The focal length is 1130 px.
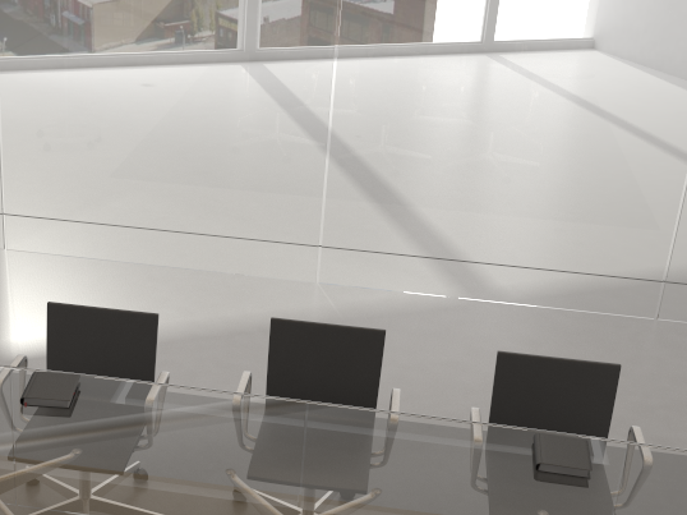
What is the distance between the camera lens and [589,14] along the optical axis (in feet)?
19.3

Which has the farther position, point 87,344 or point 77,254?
point 77,254

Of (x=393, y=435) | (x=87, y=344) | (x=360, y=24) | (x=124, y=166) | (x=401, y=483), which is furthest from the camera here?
(x=124, y=166)

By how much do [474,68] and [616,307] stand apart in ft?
5.11

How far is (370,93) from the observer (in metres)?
6.11

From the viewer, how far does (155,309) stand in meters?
6.01

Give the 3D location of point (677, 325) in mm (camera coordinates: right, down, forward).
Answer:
(1813, 376, 6393)

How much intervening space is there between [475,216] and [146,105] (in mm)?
1909

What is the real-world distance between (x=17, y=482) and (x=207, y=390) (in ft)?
2.61

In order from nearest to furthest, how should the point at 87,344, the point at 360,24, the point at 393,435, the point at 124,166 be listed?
the point at 393,435
the point at 87,344
the point at 360,24
the point at 124,166

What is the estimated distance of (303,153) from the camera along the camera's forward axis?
6260 millimetres

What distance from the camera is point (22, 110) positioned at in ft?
20.7

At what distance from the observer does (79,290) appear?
616 centimetres

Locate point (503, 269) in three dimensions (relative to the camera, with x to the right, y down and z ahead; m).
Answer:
(0.88, 0.07, 6.41)

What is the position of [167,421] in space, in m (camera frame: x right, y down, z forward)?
(-0.55, 0.52, 3.53)

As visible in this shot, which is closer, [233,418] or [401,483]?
[401,483]

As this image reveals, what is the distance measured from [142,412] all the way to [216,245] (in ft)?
9.78

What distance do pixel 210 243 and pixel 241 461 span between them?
10.7ft

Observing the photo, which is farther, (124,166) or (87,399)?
(124,166)

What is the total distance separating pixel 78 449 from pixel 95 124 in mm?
3298

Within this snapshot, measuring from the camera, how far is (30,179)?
6.45 m

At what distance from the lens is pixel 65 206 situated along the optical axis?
6.49 m

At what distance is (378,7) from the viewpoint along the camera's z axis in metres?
5.95
